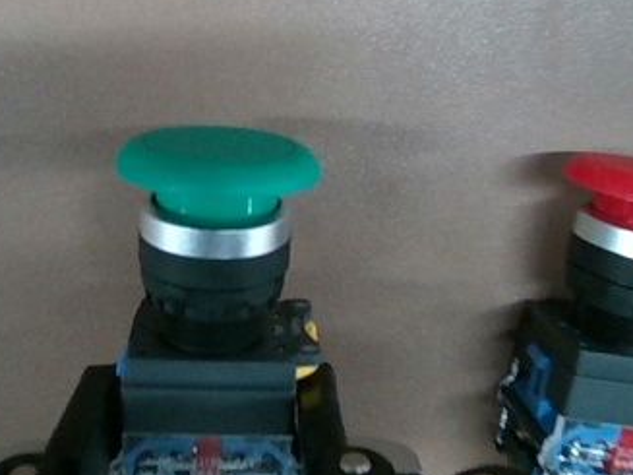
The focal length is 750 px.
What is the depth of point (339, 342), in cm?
18.2
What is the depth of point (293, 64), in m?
0.176
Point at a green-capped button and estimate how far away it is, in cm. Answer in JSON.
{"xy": [210, 175], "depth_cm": 13.4}
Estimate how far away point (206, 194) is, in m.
0.133
